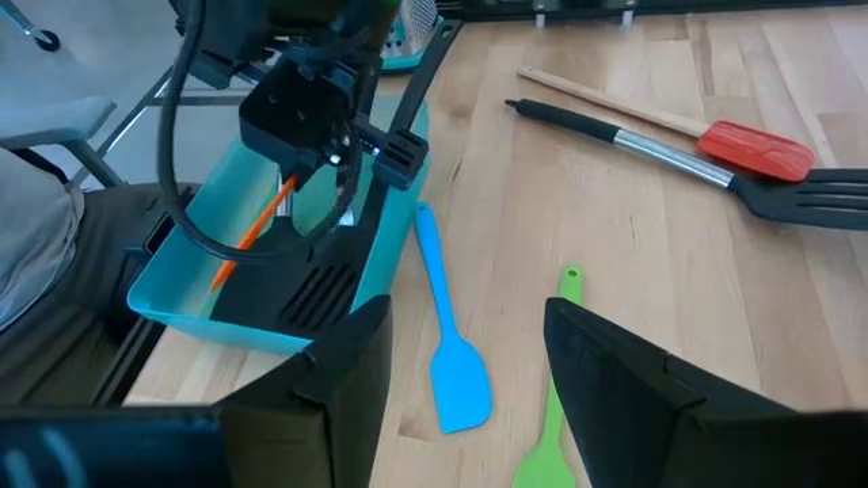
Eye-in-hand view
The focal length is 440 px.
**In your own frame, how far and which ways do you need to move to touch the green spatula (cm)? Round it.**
6 to the right / 18 down / 11 forward

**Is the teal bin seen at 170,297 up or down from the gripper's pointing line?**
down

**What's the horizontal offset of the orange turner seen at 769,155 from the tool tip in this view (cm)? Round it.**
28 to the right

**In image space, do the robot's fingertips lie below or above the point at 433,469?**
above

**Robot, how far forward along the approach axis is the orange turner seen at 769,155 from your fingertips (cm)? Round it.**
28

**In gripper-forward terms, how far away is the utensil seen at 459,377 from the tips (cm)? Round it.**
17

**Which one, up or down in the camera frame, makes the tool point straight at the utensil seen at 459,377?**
down

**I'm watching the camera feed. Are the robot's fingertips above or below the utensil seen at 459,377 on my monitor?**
above

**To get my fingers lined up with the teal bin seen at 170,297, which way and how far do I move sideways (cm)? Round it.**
24 to the left

